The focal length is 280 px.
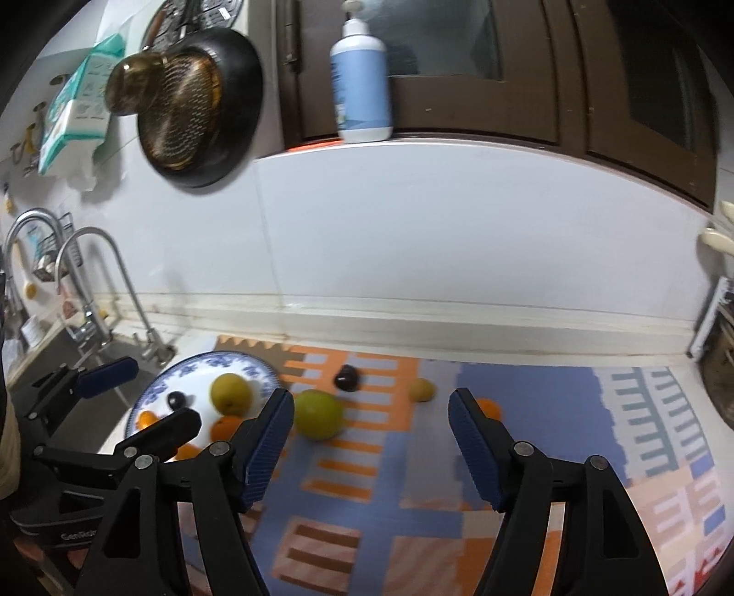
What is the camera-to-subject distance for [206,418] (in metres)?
0.267

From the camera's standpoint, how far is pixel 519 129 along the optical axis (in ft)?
0.835

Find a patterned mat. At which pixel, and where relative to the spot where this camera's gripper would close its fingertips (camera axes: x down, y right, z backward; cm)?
(527, 412), offset (6.6, 16.3, -12.4)

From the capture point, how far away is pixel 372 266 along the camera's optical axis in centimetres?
32.6

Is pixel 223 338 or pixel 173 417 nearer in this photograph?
pixel 173 417

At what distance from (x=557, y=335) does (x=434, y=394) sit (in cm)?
18.2

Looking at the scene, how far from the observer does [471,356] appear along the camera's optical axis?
0.333m

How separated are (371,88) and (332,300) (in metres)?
0.262

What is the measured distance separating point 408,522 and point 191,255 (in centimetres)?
44.3

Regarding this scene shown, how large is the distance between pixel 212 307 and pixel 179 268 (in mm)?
92

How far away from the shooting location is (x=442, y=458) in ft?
0.741

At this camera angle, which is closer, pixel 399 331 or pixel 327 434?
pixel 327 434

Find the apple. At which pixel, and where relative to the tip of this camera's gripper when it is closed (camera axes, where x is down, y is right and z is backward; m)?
[318,414], offset (0.049, -0.047, -0.103)

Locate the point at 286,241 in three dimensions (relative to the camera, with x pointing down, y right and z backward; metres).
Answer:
(-0.090, -0.105, -0.328)

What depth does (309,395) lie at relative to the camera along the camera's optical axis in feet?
0.797

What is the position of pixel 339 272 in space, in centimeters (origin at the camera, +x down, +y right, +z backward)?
(-5.3, -3.8, -33.9)

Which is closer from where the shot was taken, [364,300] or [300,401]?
[300,401]

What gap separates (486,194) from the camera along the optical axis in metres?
0.253

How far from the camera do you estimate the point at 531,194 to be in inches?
9.45
